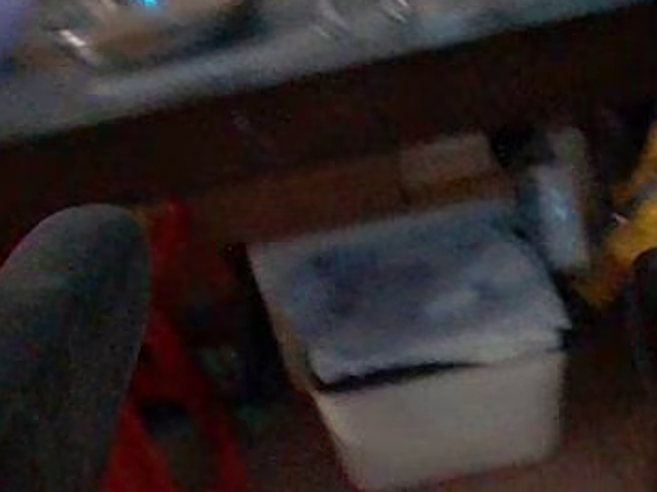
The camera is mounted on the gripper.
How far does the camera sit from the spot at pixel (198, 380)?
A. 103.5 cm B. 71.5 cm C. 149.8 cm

A

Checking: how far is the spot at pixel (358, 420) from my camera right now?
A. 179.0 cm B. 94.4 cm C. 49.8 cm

B

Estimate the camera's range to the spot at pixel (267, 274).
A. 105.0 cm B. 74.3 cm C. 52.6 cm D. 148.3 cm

A

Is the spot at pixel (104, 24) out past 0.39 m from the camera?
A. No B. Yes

B

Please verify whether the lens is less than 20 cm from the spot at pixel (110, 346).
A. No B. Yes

B

